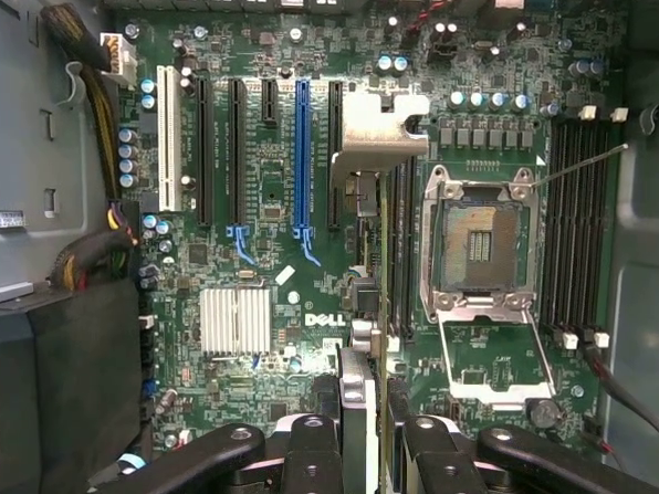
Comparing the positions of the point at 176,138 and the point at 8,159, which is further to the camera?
the point at 176,138

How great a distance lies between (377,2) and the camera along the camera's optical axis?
270mm

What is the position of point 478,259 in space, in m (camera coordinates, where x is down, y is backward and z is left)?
(0.008, -0.283, -0.097)

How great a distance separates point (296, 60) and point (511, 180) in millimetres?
157

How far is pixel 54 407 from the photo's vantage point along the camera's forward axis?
181 mm

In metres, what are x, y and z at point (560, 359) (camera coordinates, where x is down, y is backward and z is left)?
(0.077, -0.291, -0.158)

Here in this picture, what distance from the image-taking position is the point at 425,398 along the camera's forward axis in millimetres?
290

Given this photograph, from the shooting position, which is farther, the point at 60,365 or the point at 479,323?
the point at 479,323

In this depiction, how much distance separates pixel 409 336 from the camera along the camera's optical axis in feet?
0.897

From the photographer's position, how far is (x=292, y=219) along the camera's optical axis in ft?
0.919

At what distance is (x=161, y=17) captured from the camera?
271mm

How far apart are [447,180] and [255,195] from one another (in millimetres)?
123

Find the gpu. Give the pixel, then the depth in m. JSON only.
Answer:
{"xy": [359, 399], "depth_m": 0.128}

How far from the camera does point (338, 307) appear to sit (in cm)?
28.6

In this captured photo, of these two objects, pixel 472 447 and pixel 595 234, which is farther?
pixel 595 234

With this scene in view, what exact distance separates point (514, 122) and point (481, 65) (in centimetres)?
4.2

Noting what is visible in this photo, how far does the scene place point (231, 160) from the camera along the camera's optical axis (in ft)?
0.905

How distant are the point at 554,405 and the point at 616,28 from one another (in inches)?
9.85
